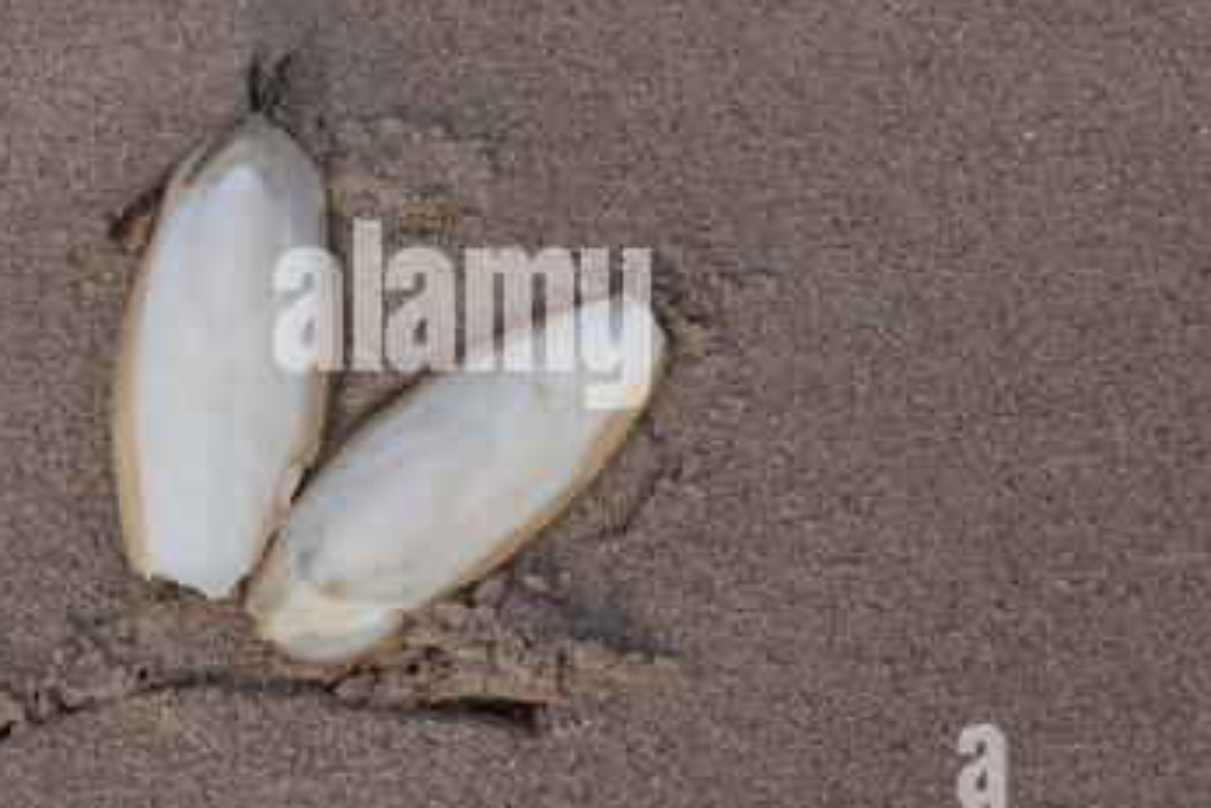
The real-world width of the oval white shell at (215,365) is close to 0.060 m.
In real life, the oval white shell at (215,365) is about 0.138 m long.
